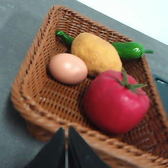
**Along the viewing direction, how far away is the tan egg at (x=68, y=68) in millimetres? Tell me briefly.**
Estimated at 312 millimeters.

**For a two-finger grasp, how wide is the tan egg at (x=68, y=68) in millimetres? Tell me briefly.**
Probably around 59 millimeters.

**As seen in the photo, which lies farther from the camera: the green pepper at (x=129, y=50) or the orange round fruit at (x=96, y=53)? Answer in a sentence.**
It would be the green pepper.

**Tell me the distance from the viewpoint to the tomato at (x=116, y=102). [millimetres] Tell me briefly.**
Estimated at 257 millimeters.

